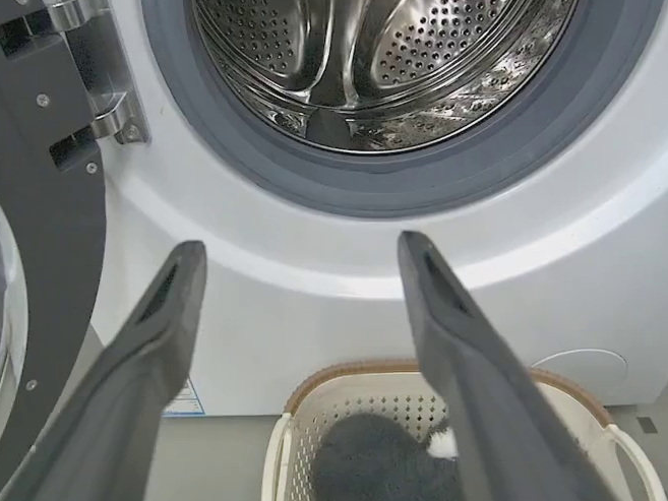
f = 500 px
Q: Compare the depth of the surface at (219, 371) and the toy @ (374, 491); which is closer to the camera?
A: The toy @ (374, 491).
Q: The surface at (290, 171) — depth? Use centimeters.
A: 42.2 centimeters.
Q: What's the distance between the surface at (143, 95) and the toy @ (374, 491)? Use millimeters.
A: 402 millimeters.
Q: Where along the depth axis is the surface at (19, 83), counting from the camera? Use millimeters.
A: 283 millimeters.
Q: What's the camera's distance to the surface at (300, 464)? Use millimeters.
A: 486 millimeters.
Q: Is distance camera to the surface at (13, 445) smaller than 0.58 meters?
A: Yes.
